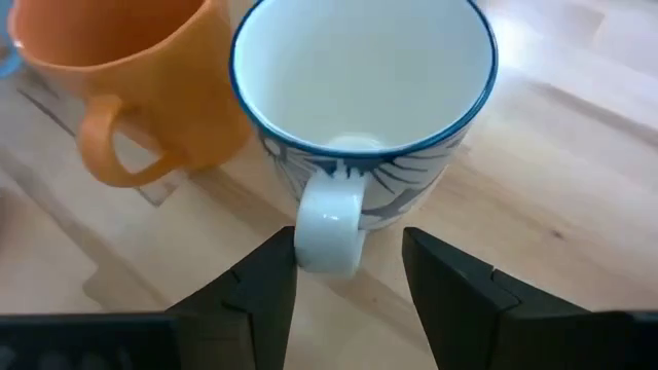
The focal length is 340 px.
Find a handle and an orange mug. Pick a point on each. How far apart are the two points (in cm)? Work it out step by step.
Handle: pixel (330, 237), depth ≈ 9.2 cm
Orange mug: pixel (95, 34), depth ≈ 17.3 cm
Difference across the image ≈ 15.3 cm
Depth difference = 17.3 - 9.2 = 8.1 cm
Straight-line distance = √(difference across the image² + depth difference²) = √(15.3² + 8.1²) = 17.3 cm
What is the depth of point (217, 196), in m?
0.206
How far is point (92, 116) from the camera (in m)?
0.130
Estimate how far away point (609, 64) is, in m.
0.232
